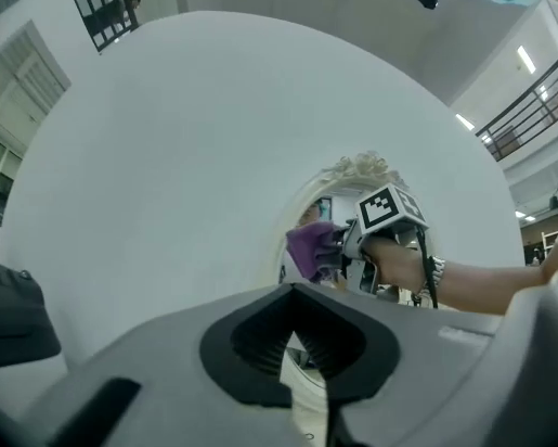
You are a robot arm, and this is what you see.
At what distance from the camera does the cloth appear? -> 33.9 centimeters.
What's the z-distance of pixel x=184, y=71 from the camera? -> 49.1 centimeters.
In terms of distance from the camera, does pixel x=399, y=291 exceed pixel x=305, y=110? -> No.
